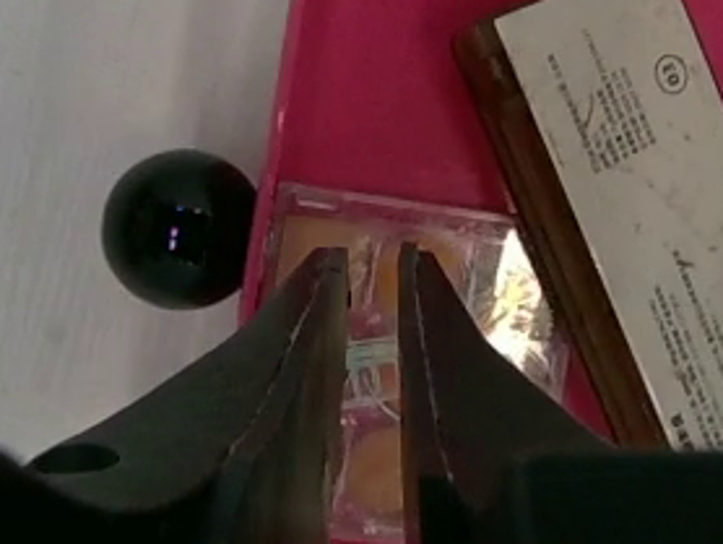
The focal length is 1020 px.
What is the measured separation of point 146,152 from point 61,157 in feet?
0.066

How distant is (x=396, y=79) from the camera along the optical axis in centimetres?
21.2

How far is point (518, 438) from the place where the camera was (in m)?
0.081

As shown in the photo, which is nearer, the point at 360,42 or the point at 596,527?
the point at 596,527

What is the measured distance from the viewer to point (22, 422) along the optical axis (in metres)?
0.251

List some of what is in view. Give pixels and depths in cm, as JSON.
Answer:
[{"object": "palette", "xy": [495, 300], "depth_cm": 21.4}, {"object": "compact", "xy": [661, 212], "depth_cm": 20.4}]

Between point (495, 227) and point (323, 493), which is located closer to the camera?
point (323, 493)

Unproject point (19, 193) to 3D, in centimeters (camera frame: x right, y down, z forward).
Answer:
(-8.0, -1.9, 24.3)

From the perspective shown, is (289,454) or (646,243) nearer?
(289,454)

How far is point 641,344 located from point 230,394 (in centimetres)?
12.9

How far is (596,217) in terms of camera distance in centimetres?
19.7

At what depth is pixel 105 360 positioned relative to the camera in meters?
0.255

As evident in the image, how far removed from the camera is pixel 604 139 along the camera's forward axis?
198mm

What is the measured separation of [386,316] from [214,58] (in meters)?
0.085

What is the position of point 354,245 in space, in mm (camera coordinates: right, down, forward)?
(-1, -6, 208)

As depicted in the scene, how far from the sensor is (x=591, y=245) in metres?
0.197

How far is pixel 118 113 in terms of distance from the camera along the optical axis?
0.809 ft

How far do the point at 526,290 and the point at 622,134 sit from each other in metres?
0.039
